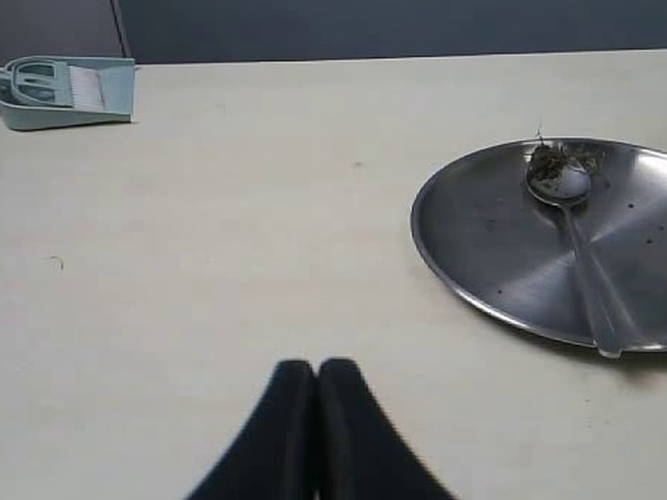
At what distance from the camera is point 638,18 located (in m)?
0.89

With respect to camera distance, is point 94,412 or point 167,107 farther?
point 167,107

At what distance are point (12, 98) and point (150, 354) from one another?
1.083 ft

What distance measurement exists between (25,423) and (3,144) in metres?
0.31

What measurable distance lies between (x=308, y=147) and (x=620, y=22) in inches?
21.74

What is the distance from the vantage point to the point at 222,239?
0.45 meters

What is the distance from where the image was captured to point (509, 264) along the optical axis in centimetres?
41.4

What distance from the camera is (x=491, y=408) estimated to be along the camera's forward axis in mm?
336

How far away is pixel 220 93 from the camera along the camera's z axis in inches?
24.81

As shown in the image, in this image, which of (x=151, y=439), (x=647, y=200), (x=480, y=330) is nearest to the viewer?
(x=151, y=439)

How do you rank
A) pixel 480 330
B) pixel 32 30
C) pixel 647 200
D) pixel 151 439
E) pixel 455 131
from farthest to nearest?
pixel 32 30
pixel 455 131
pixel 647 200
pixel 480 330
pixel 151 439

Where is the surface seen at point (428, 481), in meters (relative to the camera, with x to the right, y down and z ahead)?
(0.011, 0.026, 0.083)

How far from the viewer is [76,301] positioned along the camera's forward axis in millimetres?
408

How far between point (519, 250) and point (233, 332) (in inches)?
6.79

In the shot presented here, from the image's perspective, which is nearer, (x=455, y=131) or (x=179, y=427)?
(x=179, y=427)

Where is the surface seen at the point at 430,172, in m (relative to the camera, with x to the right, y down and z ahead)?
(0.068, -0.055, 0.506)

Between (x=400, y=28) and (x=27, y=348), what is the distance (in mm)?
685

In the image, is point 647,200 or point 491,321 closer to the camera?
point 491,321

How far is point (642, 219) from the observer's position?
0.44 meters

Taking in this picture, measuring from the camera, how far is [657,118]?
55.4cm

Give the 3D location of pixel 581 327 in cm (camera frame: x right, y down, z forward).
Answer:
(12.1, 3.8, 36.3)

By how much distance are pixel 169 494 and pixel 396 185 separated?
0.866 ft

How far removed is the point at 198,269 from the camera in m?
0.43
